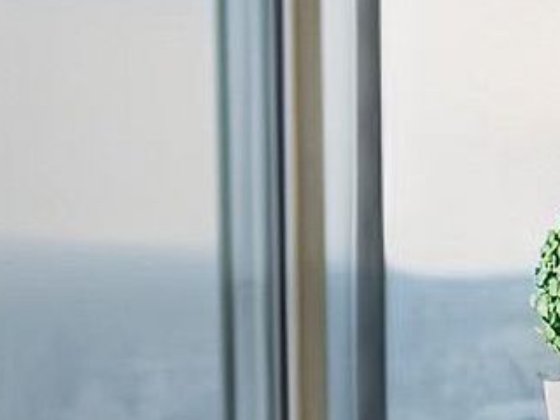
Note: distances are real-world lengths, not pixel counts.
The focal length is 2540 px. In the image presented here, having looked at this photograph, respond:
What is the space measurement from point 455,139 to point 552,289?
100 cm

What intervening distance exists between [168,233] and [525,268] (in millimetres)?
883

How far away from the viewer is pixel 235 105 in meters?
2.82

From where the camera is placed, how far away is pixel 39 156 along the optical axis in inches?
89.8

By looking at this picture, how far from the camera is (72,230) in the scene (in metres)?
2.36

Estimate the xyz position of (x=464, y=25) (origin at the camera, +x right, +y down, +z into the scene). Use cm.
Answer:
(24, -24, 329)

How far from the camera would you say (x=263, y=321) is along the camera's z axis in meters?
2.88

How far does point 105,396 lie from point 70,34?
0.35m

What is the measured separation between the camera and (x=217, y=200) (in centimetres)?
277

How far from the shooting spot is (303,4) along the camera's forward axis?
2.98 m

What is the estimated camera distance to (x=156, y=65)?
258 centimetres

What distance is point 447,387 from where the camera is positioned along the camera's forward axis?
3.27 m

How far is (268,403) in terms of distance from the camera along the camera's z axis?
290 centimetres

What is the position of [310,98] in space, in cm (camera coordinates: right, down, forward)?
(4, -13, 299)

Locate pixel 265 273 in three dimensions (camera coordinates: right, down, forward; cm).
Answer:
(-2, 7, 289)
